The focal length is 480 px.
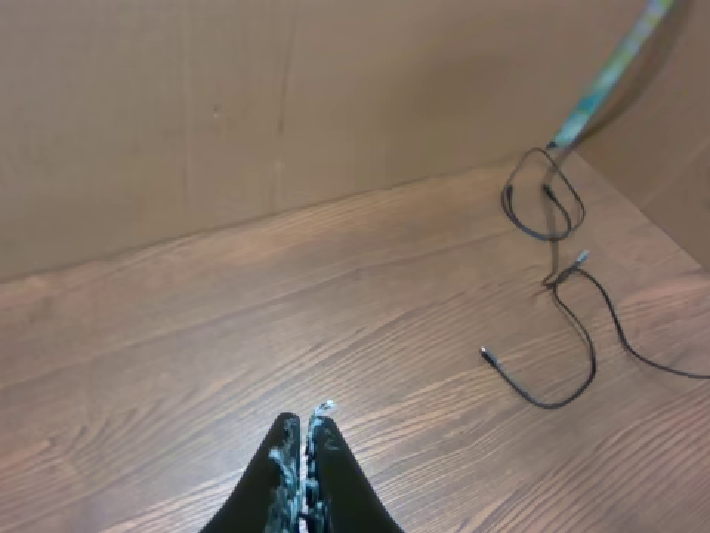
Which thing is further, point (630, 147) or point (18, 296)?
point (630, 147)

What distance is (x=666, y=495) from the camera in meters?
0.675

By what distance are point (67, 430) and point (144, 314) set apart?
180mm

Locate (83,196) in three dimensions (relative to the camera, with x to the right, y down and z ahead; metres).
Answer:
(-0.366, -0.095, 0.616)

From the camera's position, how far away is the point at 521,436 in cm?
68.2

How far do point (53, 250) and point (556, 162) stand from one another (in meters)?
1.011

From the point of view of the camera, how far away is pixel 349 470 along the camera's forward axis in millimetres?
70

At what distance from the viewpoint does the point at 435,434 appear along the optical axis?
655 mm

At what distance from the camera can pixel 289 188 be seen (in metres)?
0.808

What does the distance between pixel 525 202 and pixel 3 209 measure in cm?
90.0

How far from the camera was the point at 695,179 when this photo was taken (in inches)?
37.56

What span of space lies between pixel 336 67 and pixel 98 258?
0.456 m

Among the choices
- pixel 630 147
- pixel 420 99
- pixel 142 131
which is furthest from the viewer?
pixel 630 147

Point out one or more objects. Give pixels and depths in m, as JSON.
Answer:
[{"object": "plain cardboard wall", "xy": [132, 120], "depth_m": 0.571}]

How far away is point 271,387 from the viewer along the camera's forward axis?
645mm

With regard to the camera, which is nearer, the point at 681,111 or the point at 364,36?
the point at 364,36

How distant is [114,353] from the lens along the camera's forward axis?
0.623 meters

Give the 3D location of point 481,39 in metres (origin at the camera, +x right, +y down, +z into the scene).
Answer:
(0.194, -0.352, 0.763)
